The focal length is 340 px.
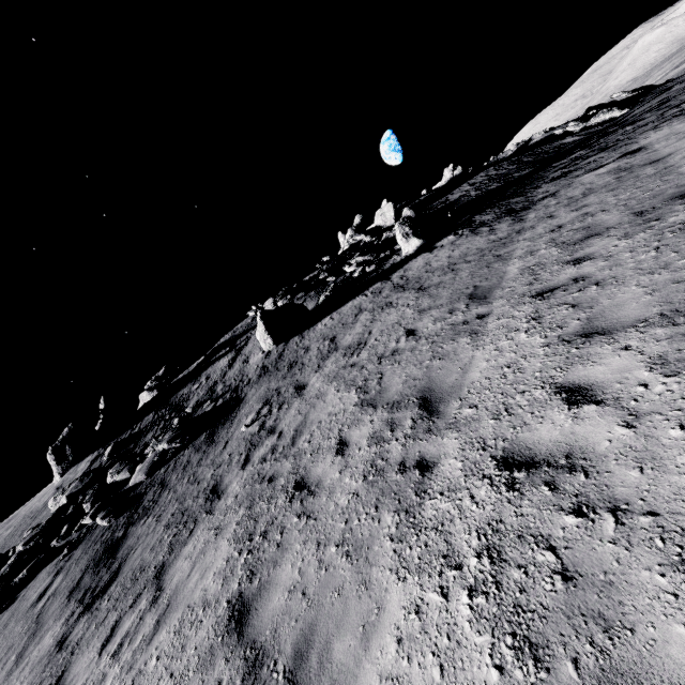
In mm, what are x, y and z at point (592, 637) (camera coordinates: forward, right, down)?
(2016, 1471, 1735)

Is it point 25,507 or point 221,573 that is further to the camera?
point 25,507

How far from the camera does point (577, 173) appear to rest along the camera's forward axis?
1368cm

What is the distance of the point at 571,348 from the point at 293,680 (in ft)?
15.8

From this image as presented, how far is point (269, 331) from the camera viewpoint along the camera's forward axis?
57.1 ft

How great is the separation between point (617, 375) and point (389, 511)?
118 inches

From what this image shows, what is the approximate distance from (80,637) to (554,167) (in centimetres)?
2602

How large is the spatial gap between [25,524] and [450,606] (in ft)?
75.2

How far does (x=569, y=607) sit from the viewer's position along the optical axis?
2.21m

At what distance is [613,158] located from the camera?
12.0 m

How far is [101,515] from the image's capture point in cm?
1218

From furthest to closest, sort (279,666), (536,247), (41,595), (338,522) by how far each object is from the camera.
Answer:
(41,595) > (536,247) > (338,522) > (279,666)

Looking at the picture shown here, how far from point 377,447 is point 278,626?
271 centimetres

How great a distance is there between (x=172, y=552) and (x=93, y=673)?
2159 millimetres

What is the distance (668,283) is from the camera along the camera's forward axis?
4.21 m

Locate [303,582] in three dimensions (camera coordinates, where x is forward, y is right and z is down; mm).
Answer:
(4258, -486, 2987)

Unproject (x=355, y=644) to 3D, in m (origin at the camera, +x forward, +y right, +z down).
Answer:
(3.16, 0.12, 2.79)

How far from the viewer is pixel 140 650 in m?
5.47

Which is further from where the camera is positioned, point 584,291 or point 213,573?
point 213,573

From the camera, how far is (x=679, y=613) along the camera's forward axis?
1.85m

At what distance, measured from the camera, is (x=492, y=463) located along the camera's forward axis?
12.3 feet

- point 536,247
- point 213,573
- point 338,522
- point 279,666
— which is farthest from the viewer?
point 536,247

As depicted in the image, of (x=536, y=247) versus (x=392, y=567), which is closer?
(x=392, y=567)
